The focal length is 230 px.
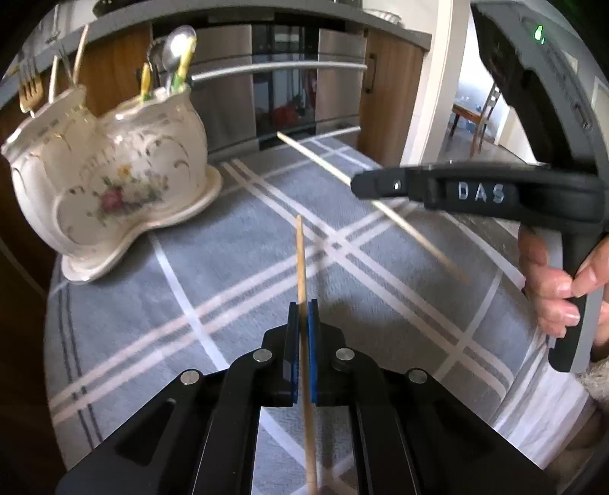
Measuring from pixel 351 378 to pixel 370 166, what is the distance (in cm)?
26.7

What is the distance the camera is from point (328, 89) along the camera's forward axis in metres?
0.550

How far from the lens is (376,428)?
0.134ft

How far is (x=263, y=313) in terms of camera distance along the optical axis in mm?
148

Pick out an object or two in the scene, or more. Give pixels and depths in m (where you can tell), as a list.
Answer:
- pale chopstick [312,155]
- tan wooden chopstick [300,258]: 0.164 m

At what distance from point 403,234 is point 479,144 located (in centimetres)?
256.6

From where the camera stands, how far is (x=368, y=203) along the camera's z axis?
0.225 meters

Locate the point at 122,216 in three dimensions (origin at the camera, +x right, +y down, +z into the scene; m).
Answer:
(-0.145, -0.028, 0.144)

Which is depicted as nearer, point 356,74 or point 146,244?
point 146,244

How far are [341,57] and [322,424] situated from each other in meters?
0.760

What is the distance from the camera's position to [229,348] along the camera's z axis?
130mm

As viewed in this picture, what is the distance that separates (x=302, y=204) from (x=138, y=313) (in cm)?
17.3

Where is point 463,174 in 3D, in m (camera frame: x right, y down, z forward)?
(0.057, -0.028, 0.067)

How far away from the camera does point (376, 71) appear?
596 millimetres

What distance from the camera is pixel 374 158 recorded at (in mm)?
938

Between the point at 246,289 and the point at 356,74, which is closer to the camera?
the point at 246,289

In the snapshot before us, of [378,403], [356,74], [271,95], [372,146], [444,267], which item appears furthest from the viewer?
[372,146]

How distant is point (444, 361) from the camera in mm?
123
